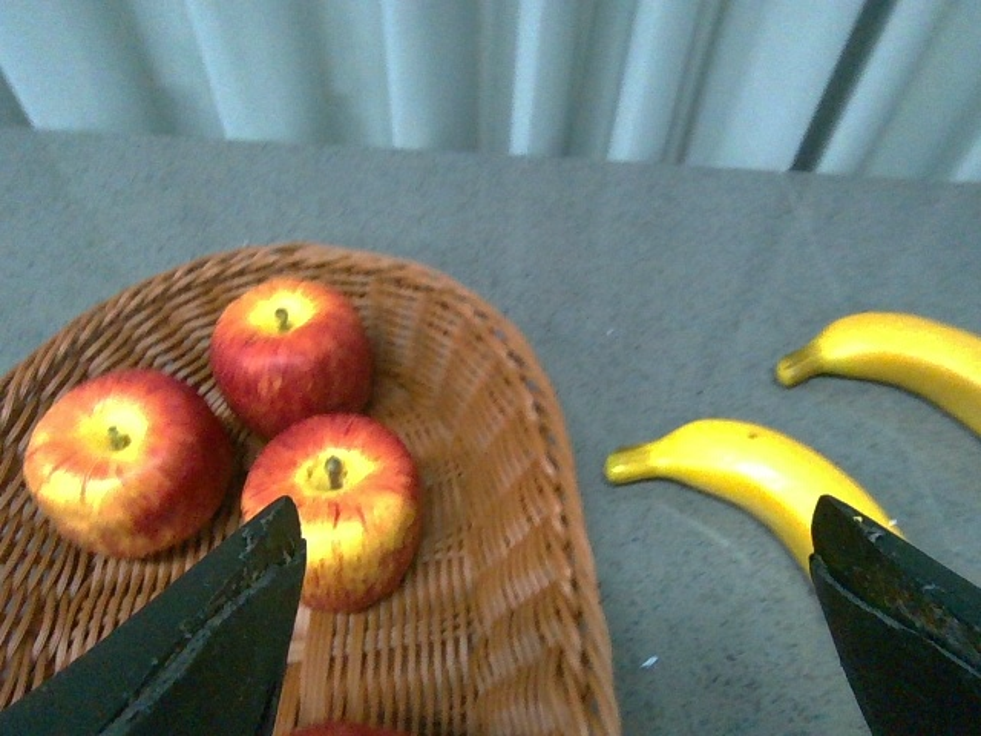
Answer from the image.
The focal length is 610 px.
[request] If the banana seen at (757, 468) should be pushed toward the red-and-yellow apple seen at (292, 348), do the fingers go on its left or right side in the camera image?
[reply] right
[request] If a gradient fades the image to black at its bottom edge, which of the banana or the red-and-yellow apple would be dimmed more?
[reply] the banana
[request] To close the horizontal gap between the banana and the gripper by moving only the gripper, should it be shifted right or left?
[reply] right
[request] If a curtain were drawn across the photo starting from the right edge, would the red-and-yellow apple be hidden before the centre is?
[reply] no
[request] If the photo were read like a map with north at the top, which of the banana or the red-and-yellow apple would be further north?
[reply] the red-and-yellow apple
